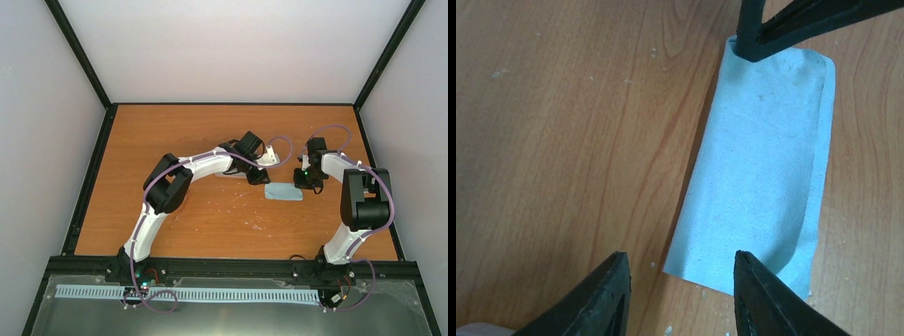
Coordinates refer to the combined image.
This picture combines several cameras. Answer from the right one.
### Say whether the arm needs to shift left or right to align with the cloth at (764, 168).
Easy: right.

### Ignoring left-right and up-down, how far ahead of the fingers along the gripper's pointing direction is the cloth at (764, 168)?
Estimated 0.059 m.

